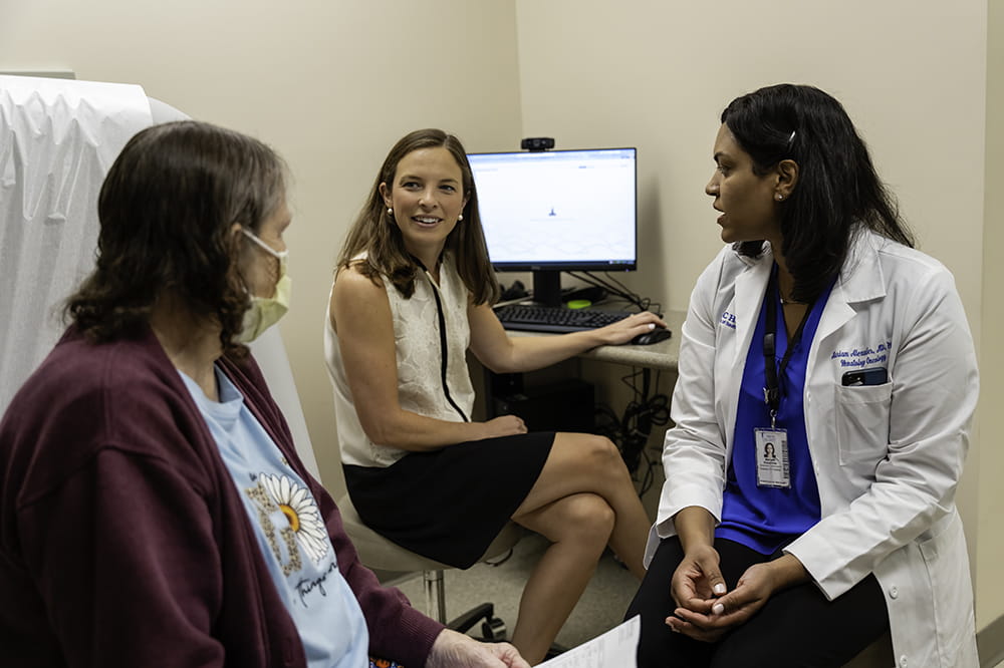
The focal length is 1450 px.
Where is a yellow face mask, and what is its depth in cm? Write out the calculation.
Location: (267, 304)
Edges: (250, 342), (277, 251)
Apparent span = √((277 - 250)² + (342 - 251)²) = 95 px
Physical span ≈ 13.4 cm
Depth = focal length · physical span / apparent span = 1450 · 13.4 / 95 = 204.5 cm
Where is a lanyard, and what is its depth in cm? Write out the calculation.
Location: (769, 348)
Edges: (771, 426), (775, 270)
Apparent span = √((775 - 771)² + (426 - 270)²) = 156 px
Physical span ≈ 27.6 cm
Depth = focal length · physical span / apparent span = 1450 · 27.6 / 156 = 256.5 cm
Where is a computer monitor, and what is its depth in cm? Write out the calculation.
Location: (557, 213)
Edges: (479, 209), (636, 217)
Apparent span = √((636 - 479)² + (217 - 209)²) = 157 px
Physical span ≈ 37.9 cm
Depth = focal length · physical span / apparent span = 1450 · 37.9 / 157 = 350.0 cm
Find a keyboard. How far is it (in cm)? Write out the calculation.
Location: (555, 318)
Edges: (495, 314), (629, 315)
Apparent span = √((629 - 495)² + (315 - 314)²) = 134 px
Physical span ≈ 31.2 cm
Depth = focal length · physical span / apparent span = 1450 · 31.2 / 134 = 337.6 cm
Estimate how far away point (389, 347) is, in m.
2.849
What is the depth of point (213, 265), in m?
1.938
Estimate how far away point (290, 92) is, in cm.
337.8
